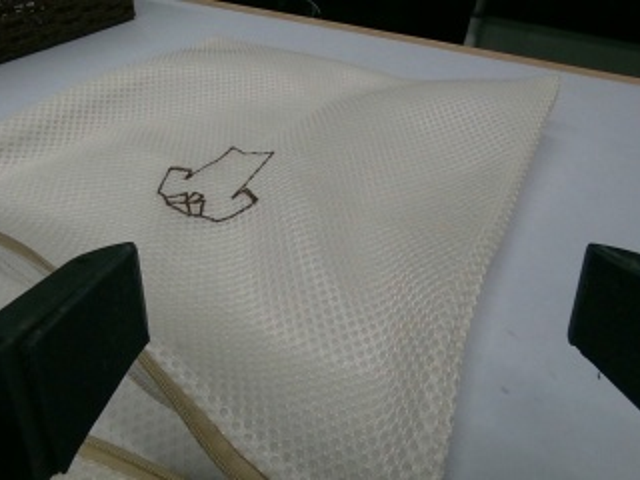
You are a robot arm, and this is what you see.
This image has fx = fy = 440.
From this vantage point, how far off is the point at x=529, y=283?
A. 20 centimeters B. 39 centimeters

A. 20 centimeters

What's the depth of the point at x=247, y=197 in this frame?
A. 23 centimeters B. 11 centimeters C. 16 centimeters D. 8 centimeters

A. 23 centimeters

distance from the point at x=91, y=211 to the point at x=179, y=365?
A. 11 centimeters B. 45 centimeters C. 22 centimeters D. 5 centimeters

A. 11 centimeters

